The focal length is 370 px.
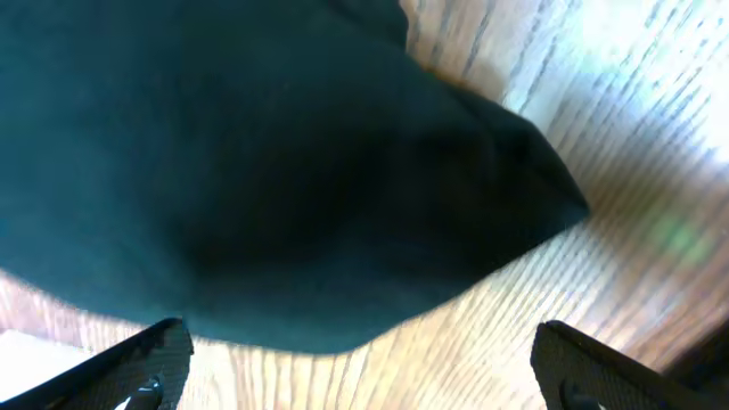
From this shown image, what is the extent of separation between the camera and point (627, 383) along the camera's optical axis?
0.063 meters

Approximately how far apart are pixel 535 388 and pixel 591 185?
0.382 feet

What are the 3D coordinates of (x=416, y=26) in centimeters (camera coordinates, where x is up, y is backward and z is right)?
(4.9, -10.3, 1.5)

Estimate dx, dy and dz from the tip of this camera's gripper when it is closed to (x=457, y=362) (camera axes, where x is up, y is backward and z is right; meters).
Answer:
(-0.043, -0.084, 0.047)

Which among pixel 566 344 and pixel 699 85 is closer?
pixel 566 344

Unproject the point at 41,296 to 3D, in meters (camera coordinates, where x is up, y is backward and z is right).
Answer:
(-0.048, -0.190, -0.166)

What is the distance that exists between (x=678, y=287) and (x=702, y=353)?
23mm

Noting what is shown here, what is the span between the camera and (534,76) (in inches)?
4.16

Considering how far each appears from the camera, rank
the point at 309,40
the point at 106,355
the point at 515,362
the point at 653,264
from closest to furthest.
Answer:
1. the point at 106,355
2. the point at 309,40
3. the point at 653,264
4. the point at 515,362

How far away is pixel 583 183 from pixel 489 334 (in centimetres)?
8.0

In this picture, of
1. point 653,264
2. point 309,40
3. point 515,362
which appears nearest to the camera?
point 309,40

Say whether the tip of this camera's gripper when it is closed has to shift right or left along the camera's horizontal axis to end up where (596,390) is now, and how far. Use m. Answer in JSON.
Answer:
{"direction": "right", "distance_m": 0.046}

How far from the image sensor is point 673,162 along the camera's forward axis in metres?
0.114

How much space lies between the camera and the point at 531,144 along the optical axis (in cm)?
10.6

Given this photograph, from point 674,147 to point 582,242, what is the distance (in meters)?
0.041

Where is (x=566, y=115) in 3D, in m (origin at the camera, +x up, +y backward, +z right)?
(0.026, -0.111, 0.062)

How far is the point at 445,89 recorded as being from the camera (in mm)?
104

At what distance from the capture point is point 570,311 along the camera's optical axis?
15.2 cm

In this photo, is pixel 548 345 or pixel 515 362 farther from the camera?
pixel 515 362

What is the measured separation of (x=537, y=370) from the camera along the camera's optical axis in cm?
9.4

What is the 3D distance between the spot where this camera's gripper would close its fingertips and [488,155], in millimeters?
61

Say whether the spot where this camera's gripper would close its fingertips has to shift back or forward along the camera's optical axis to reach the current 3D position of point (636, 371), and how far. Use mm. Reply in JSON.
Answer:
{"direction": "back", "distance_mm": 30}

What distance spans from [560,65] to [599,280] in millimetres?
87

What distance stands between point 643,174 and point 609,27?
4.9 centimetres

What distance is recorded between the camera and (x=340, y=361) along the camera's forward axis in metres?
0.190

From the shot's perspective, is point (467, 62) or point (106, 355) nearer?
point (106, 355)

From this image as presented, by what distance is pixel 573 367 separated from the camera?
3.06 inches
